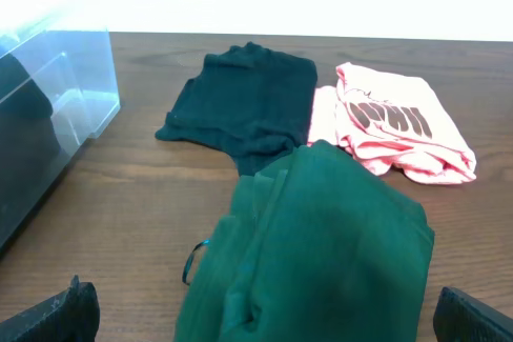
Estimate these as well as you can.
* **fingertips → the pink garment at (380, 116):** 27.3 centimeters
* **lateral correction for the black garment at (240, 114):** left 3.0 centimeters
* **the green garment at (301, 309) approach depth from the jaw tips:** 5.7 centimeters
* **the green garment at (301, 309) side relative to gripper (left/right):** right
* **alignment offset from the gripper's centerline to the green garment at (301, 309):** right 1.7 centimeters, down 5.4 centimeters
